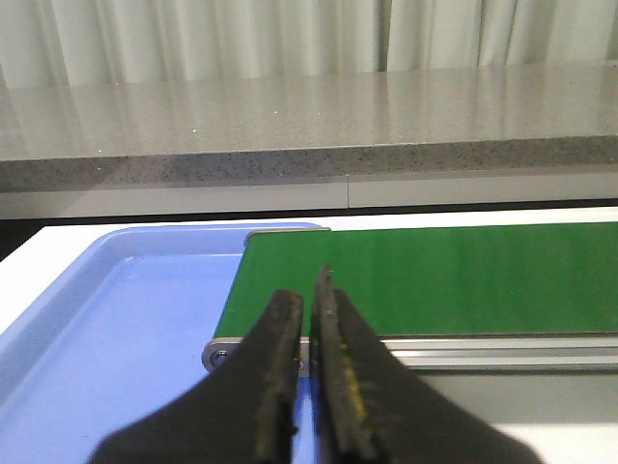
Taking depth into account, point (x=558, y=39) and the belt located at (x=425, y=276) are 99 centimetres apart.
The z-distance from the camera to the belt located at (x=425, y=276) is 36 centimetres.
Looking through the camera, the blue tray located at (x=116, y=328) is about 43 centimetres away.
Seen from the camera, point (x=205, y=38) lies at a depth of 111 centimetres.
